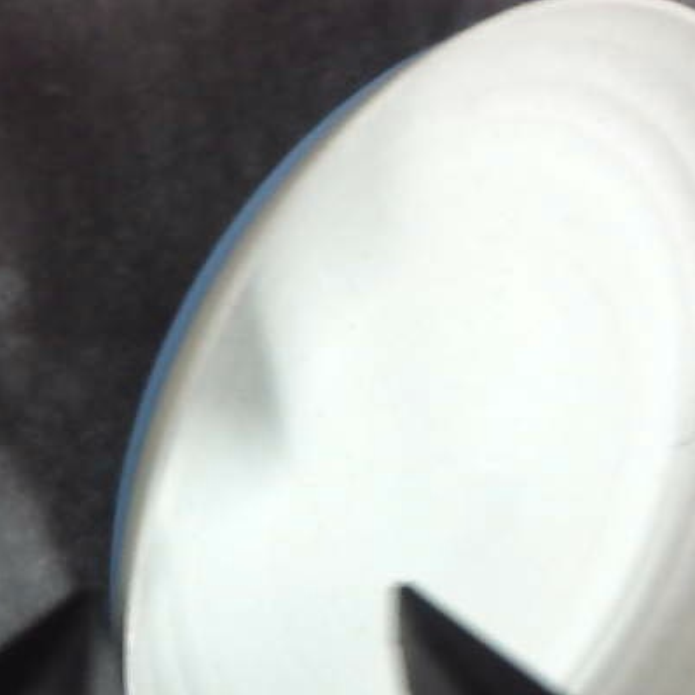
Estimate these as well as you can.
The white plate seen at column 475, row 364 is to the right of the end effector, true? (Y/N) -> Y.
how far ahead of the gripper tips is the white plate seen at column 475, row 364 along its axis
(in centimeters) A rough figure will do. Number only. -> 7
